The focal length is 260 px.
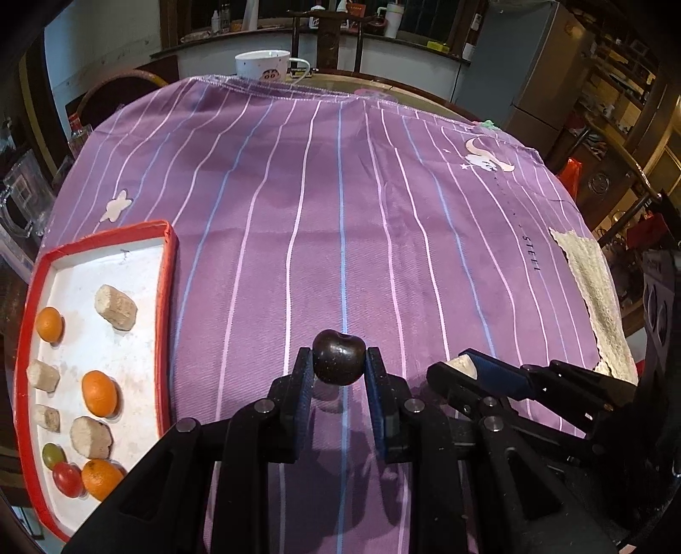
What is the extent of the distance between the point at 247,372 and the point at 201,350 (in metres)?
0.040

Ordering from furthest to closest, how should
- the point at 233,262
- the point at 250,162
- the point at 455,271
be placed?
the point at 250,162, the point at 455,271, the point at 233,262

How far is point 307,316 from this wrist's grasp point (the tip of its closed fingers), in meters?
0.071

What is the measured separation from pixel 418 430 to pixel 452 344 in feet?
0.489

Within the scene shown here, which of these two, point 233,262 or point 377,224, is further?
point 377,224

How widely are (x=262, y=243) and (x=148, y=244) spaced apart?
0.387 feet

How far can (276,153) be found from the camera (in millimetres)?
296

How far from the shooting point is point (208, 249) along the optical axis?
0.696 feet

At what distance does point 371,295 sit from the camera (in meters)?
0.213

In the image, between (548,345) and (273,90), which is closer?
(548,345)

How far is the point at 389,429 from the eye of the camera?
0.232ft

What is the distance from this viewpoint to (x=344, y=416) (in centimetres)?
16.3

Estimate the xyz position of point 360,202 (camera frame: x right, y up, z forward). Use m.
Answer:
(0.023, 0.090, 0.265)

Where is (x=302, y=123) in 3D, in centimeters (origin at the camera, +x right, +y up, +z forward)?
(-5.6, 24.9, 34.1)

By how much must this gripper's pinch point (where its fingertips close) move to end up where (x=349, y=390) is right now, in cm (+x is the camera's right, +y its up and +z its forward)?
(0.8, -3.7, 4.2)

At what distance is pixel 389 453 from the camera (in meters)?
0.066

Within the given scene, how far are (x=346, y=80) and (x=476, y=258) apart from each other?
2.306 feet

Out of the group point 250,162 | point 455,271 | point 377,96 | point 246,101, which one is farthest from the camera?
point 377,96

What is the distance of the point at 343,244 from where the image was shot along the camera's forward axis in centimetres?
23.4

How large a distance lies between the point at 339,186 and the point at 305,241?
8.8 centimetres

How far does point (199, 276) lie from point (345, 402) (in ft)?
0.503

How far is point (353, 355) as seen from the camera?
0.112 m

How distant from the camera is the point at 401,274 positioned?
0.743 ft

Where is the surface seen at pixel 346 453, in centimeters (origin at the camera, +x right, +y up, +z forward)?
(0.5, -11.1, 14.9)

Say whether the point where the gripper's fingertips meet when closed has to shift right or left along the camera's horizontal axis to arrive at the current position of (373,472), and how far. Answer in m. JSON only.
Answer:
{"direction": "right", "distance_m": 0.023}

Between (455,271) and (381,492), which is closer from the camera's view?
(381,492)

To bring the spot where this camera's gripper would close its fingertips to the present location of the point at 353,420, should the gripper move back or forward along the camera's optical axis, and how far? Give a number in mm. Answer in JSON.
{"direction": "forward", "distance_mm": 31}
